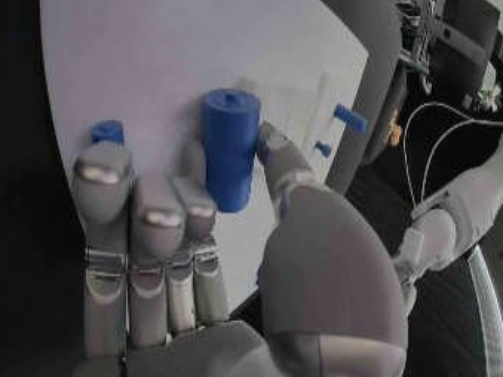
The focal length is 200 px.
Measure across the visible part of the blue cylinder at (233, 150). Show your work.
Actual size ≈ 2.8 cm
Endpoints: (205, 150), (254, 150)
Size in the image = 254 − 205 = 49 px
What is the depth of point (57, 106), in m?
0.060
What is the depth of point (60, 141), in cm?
6.7
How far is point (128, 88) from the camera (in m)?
0.078
